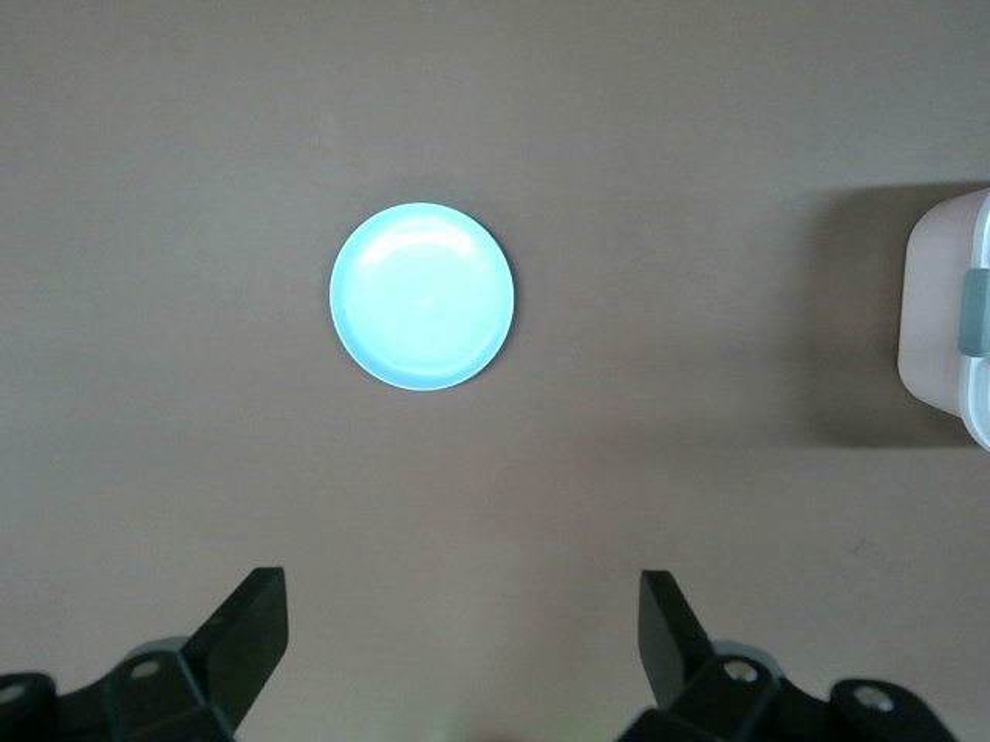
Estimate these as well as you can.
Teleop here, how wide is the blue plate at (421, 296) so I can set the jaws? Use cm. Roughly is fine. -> Probably around 19cm.
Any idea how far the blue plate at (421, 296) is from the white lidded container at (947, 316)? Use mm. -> Just about 464mm.
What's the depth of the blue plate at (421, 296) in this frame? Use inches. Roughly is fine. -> I'd say 24in.
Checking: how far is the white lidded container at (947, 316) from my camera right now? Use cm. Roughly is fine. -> 49cm or so.
